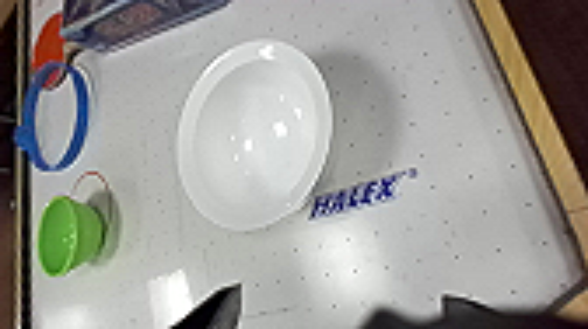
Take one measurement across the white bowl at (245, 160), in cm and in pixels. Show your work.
Physical size ≈ 16.4 cm
Edge pixels: (224, 226), (285, 43)
Apparent size = sqrt((285 - 224)^2 + (226 - 43)^2) = 193 px
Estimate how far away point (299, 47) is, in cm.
31.3
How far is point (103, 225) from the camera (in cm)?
45.2
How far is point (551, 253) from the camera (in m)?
0.196
